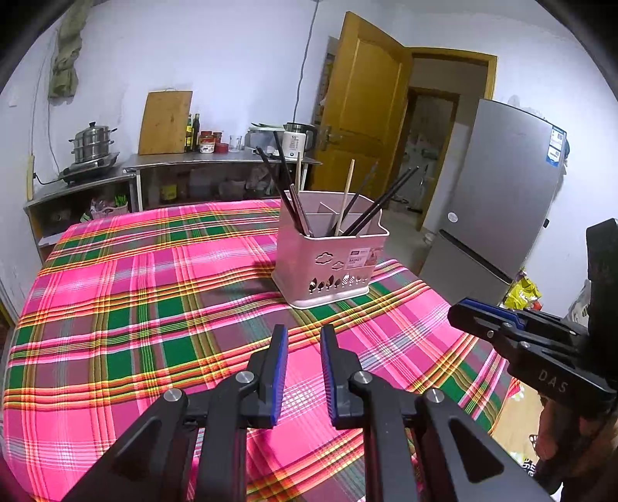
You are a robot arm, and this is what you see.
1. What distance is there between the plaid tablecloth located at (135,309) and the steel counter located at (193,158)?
1136 millimeters.
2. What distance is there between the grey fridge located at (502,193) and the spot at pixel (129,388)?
1302 millimeters.
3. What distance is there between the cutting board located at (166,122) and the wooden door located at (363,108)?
1384 millimeters.
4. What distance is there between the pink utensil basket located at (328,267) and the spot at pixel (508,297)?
1206 millimeters.
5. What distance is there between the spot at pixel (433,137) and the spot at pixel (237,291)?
3767 millimeters.
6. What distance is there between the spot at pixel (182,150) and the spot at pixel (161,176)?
219 millimeters.
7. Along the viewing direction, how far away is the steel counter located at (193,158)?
1097 millimeters.
